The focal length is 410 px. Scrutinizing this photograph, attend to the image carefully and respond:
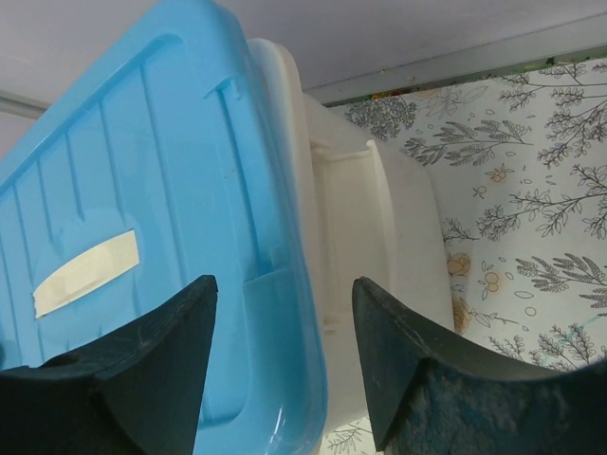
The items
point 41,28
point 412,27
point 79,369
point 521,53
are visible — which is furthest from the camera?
point 41,28

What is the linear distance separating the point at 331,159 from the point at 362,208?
2.7 cm

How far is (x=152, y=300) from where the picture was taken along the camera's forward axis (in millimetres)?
192

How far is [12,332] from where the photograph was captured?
0.993ft

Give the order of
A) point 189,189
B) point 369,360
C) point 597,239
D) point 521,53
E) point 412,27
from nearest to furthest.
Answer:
1. point 369,360
2. point 189,189
3. point 597,239
4. point 521,53
5. point 412,27

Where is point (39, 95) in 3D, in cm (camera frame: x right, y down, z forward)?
(-42.3, -21.2, 63.6)

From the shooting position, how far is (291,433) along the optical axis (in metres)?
0.138

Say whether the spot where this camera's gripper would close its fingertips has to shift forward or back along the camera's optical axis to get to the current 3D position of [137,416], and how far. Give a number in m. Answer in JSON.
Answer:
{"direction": "back", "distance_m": 0.079}

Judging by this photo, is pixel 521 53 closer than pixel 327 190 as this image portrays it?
No

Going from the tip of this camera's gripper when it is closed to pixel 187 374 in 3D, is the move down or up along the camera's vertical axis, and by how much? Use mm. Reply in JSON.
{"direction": "down", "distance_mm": 18}

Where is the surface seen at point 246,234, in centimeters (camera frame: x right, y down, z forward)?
(-2.1, 0.3, 14.7)

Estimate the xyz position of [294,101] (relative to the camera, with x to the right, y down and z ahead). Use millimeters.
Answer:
(-4, -51, 168)

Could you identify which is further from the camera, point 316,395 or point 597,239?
point 597,239

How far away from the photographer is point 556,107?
27.5 cm

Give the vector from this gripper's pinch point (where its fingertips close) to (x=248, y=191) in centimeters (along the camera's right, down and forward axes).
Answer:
(-1.3, -3.3, 0.1)

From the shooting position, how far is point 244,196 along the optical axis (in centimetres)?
14.9

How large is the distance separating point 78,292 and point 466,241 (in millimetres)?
267

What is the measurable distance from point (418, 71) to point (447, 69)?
1.13 inches

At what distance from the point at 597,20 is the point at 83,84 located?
31.3 centimetres

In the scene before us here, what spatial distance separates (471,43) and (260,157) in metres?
0.258

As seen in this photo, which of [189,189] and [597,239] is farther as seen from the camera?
[597,239]

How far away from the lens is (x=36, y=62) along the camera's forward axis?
48.2cm

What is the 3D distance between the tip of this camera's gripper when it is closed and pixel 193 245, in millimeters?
44

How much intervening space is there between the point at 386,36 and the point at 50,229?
29.3cm

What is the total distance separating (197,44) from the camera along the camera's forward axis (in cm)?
16.4

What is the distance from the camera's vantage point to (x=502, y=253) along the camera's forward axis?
11.33 inches

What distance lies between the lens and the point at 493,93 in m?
0.306
